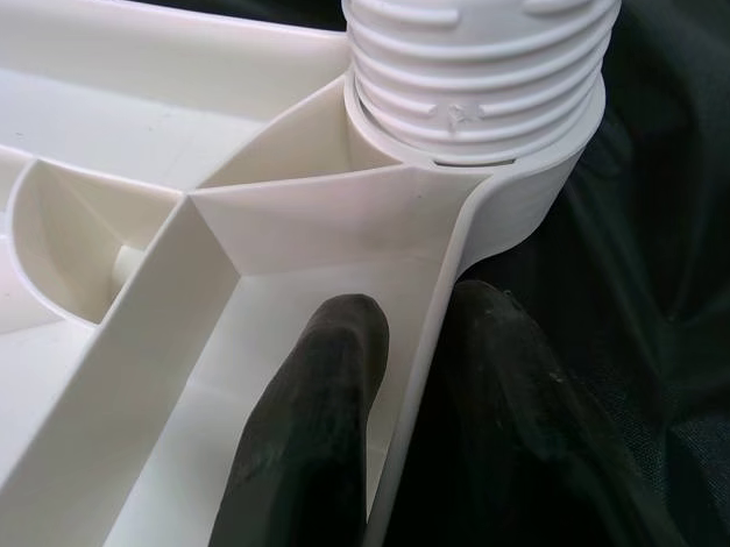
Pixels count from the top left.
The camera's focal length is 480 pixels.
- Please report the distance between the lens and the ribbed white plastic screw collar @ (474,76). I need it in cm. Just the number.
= 8
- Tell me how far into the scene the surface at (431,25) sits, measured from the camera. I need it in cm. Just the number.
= 7
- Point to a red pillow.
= Red pillow not visible.
